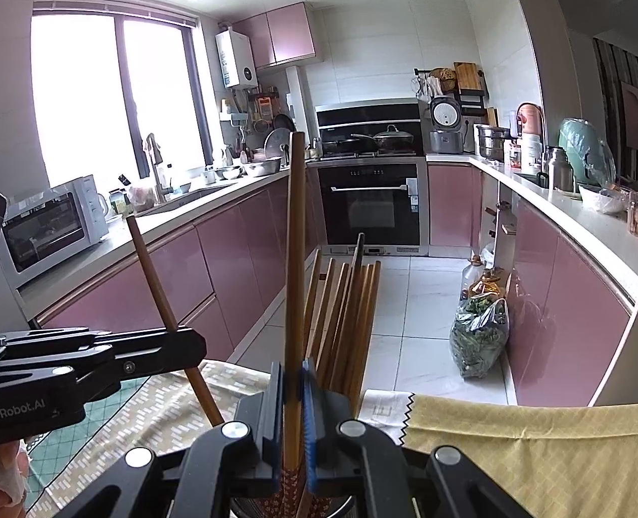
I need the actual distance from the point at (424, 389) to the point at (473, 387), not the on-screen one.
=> 23.0 cm.
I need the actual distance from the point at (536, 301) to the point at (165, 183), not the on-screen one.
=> 185.0 cm.
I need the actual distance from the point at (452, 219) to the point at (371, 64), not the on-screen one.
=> 154.5 cm.
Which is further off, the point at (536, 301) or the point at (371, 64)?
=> The point at (371, 64).
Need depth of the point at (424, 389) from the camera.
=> 118.7 cm.
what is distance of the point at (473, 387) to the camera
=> 113.6 cm.
